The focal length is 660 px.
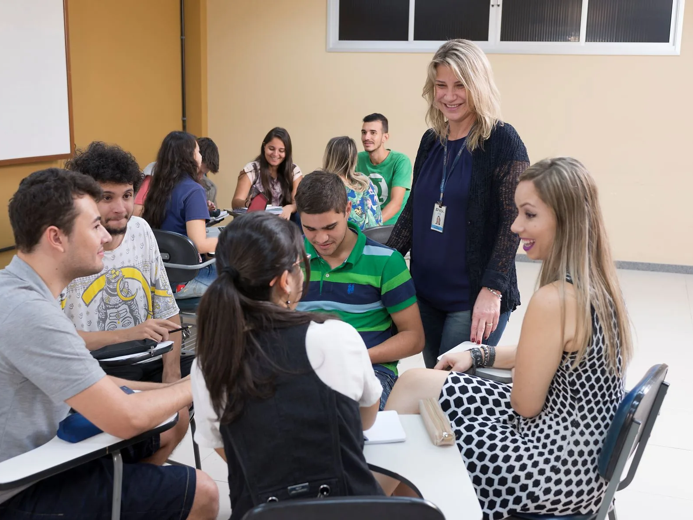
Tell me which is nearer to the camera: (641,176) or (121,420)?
(121,420)

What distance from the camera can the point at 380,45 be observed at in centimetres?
630

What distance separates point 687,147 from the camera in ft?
19.1

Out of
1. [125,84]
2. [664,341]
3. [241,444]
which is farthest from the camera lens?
[125,84]

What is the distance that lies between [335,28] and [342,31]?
0.07 m

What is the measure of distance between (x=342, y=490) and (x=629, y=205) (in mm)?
5521

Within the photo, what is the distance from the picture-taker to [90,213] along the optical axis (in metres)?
1.63

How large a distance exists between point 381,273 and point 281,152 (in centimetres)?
293

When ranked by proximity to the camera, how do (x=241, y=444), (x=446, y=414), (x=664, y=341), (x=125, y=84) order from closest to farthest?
(x=241, y=444), (x=446, y=414), (x=664, y=341), (x=125, y=84)

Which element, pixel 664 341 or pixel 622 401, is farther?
pixel 664 341

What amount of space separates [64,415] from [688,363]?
11.5 ft

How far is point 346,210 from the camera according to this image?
2.15 metres

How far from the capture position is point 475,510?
122 centimetres

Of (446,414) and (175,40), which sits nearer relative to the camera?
(446,414)

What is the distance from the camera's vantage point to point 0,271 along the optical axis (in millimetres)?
1526

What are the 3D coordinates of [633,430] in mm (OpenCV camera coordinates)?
(597, 355, 1375)

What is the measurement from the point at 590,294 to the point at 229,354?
836mm

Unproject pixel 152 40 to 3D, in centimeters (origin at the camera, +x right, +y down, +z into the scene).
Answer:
(-174, -196, 593)

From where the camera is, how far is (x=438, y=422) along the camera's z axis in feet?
4.89

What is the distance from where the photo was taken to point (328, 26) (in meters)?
6.34

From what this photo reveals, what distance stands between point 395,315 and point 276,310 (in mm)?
953

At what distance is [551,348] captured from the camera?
151cm

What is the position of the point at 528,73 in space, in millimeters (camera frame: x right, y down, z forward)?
(1659, -1695, 6015)
